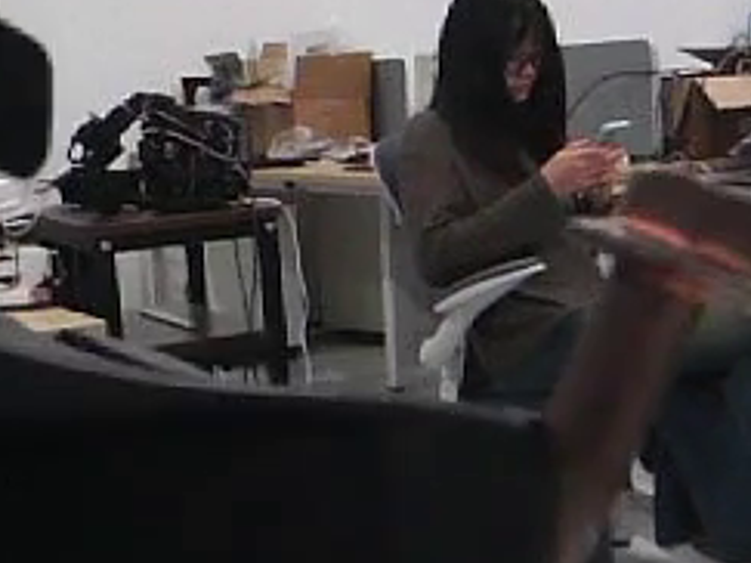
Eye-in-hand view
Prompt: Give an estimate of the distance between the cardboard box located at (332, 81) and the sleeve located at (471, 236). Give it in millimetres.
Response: Around 2267 mm, point to point.

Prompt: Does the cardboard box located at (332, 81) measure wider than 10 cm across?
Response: yes

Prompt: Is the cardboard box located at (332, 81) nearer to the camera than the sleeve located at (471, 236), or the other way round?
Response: Looks like the sleeve.

